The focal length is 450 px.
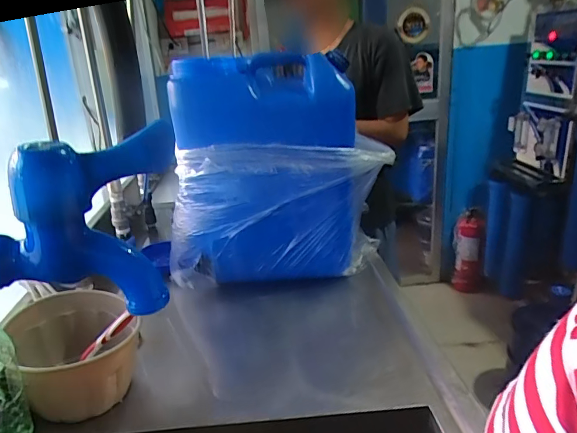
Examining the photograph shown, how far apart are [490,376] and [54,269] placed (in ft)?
6.616

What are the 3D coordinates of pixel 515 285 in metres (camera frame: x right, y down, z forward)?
(1.066, 0.326, 2.141)

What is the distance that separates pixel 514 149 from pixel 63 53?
187.3 cm

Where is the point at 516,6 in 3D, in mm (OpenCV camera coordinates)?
(1053, -973, 2105)

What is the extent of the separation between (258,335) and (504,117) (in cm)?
225.3

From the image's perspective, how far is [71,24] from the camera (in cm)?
117.1

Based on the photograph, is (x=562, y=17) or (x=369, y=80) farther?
(x=562, y=17)

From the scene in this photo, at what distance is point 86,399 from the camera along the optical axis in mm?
547

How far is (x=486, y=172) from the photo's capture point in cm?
248.6

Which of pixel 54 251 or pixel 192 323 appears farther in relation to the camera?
pixel 192 323

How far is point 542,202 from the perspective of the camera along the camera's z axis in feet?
6.299

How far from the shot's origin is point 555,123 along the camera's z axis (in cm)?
184.3

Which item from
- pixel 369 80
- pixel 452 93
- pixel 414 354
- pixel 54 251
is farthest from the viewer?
pixel 452 93

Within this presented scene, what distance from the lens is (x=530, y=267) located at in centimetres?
210.6

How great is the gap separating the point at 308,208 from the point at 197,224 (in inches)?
7.83

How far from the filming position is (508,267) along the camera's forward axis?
82.29 inches

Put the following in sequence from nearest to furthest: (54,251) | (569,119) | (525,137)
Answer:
(54,251)
(569,119)
(525,137)

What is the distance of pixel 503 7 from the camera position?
6.772ft

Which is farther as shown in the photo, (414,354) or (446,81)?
(446,81)

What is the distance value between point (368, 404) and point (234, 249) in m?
0.358

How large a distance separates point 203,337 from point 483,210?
1.911 meters

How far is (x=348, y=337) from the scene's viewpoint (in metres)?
0.716

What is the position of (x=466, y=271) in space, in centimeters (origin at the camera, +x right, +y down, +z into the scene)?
(89.8, 27.6, 228.7)
